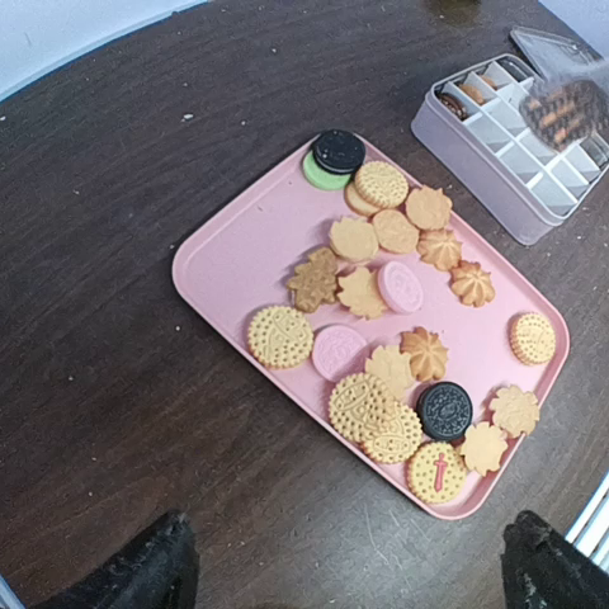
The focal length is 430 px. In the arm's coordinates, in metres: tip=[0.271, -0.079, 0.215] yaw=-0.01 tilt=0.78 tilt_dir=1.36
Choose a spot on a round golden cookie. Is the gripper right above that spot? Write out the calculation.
Round golden cookie: at (279, 333)
Where the gripper would land: (290, 487)
Gap right in the image ≈ -0.013 m
Gap up in the image ≈ 0.110 m
Image right, in the arm's axes = (cos(yaw), sin(yaw)) = (cos(-0.01), sin(-0.01)) = (1.000, -0.010)
Image up, in the arm's axes = (-sin(yaw), cos(yaw)) = (0.010, 1.000)
Move = gap right * image right + gap up * image up = -0.013 * (1.000, -0.010) + 0.110 * (0.010, 1.000) = (-0.012, 0.110) m
New position = tip + move = (0.271, -0.079) + (-0.012, 0.110) = (0.259, 0.031) m
Distance to move = sqrt((-0.012)^2 + 0.110^2) = 0.111 m
Lined up (within 0.02 m)? 0.111 >= 0.02, so no
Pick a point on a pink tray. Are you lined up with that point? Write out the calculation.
Pink tray: at (235, 265)
Where the gripper would land: (290, 487)
Gap right in the image ≈ -0.051 m
Gap up in the image ≈ 0.165 m
Image right, in the arm's axes = (cos(yaw), sin(yaw)) = (cos(-0.01), sin(-0.01)) = (1.000, -0.010)
Image up, in the arm's axes = (-sin(yaw), cos(yaw)) = (0.010, 1.000)
Move = gap right * image right + gap up * image up = -0.051 * (1.000, -0.010) + 0.165 * (0.010, 1.000) = (-0.049, 0.166) m
New position = tip + move = (0.271, -0.079) + (-0.049, 0.166) = (0.222, 0.087) m
Distance to move = sqrt((-0.049)^2 + 0.166^2) = 0.173 m
Lined up (within 0.02 m)? 0.173 >= 0.02, so no
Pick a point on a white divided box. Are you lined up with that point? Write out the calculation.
White divided box: at (530, 184)
Where the gripper would land: (290, 487)
Gap right in the image ≈ 0.210 m
Gap up in the image ≈ 0.265 m
Image right, in the arm's axes = (cos(yaw), sin(yaw)) = (cos(-0.01), sin(-0.01)) = (1.000, -0.010)
Image up, in the arm's axes = (-sin(yaw), cos(yaw)) = (0.010, 1.000)
Move = gap right * image right + gap up * image up = 0.210 * (1.000, -0.010) + 0.265 * (0.010, 1.000) = (0.213, 0.263) m
New position = tip + move = (0.271, -0.079) + (0.213, 0.263) = (0.484, 0.184) m
Distance to move = sqrt(0.213^2 + 0.263^2) = 0.338 m
Lined up (within 0.02 m)? 0.338 >= 0.02, so no
